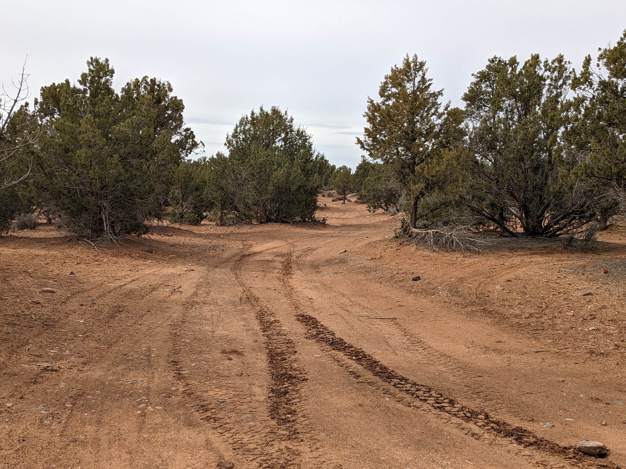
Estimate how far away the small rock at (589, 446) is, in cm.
369.1
